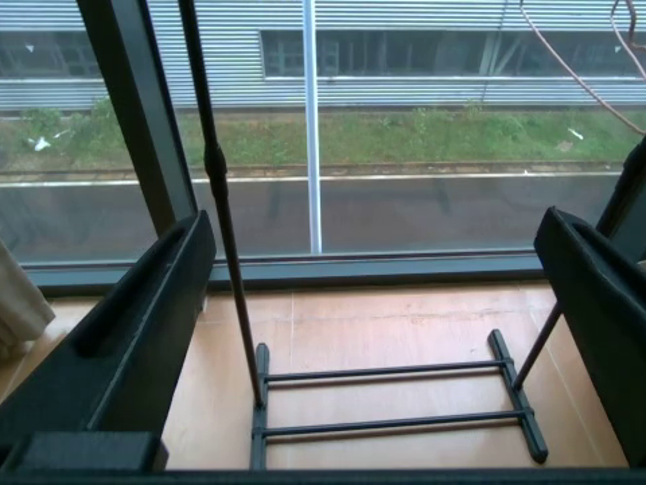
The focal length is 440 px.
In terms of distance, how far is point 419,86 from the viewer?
0.950 meters

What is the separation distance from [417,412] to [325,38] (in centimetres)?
75.6

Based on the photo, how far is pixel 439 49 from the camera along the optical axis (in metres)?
0.902

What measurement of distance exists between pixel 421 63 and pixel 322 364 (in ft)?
2.170

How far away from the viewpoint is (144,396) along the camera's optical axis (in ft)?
0.416

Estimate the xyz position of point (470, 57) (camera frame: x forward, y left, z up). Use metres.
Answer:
(0.919, -0.317, 0.398)

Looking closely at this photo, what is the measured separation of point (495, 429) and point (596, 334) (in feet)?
2.417

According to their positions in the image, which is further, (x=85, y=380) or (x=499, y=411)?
(x=499, y=411)

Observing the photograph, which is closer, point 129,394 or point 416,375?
point 129,394

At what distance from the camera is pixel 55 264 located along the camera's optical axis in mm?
1248

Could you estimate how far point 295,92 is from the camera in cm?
96.0

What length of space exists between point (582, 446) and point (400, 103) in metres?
0.770

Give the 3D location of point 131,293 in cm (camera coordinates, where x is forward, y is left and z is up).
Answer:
(14.7, 6.3, -1.7)

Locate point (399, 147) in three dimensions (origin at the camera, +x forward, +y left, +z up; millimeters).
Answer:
(1050, -185, 230)

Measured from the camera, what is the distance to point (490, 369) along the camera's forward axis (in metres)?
0.865

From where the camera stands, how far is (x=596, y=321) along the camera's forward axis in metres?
0.141

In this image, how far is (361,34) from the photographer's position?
88.2 centimetres

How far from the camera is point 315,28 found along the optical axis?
0.877 metres

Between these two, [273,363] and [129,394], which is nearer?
[129,394]

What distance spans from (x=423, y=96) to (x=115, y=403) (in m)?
0.967

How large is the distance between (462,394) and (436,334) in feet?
0.470
